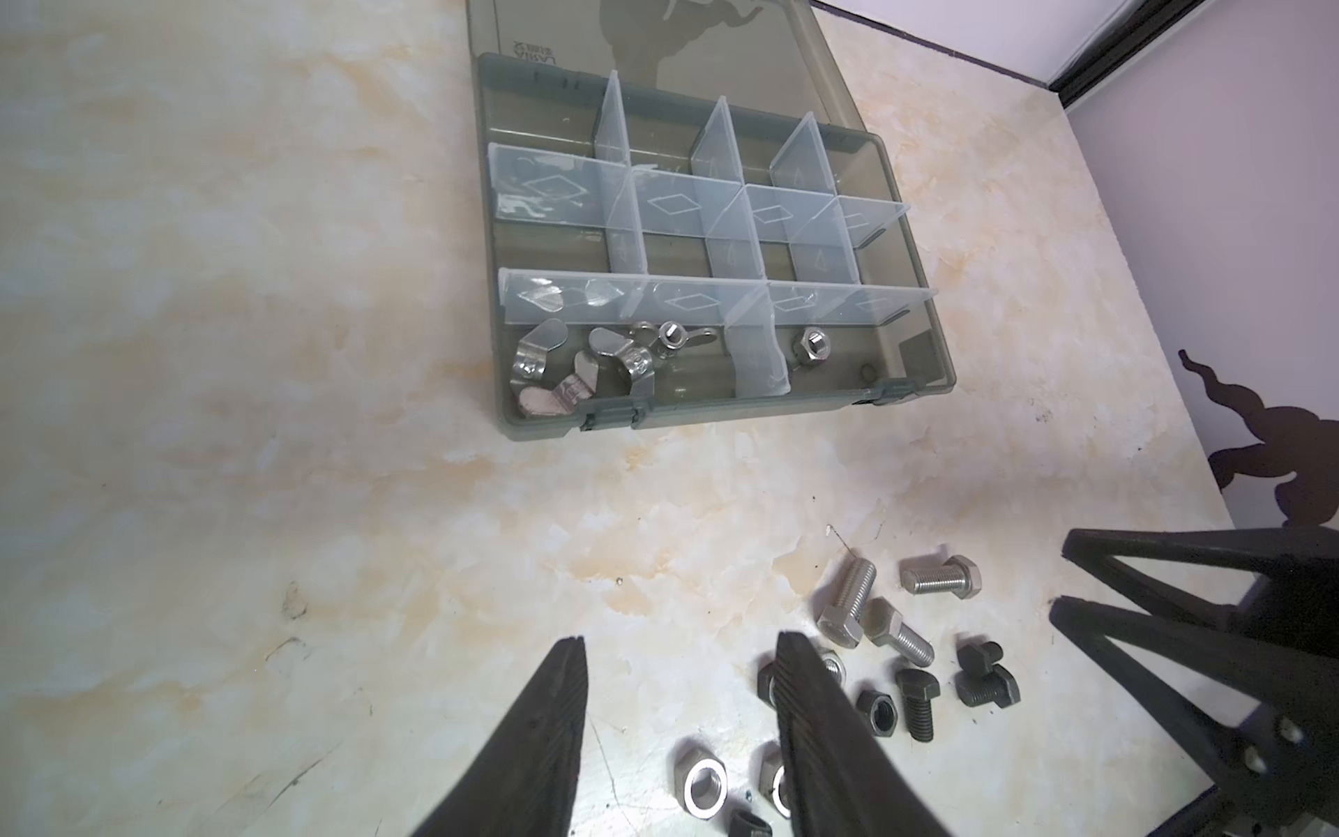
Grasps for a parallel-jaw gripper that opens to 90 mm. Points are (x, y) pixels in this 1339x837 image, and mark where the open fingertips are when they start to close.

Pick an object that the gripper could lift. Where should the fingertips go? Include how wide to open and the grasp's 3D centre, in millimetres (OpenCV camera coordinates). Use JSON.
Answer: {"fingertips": [[950, 714], [1006, 635]], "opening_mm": 76, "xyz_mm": [206, 174, 317]}

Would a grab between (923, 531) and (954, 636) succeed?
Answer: Yes

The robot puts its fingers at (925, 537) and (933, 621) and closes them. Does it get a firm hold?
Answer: Yes

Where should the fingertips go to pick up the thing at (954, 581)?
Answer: [[928, 546], [935, 612]]

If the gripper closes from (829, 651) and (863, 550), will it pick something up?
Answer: Yes

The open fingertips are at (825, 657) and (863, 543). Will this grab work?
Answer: Yes

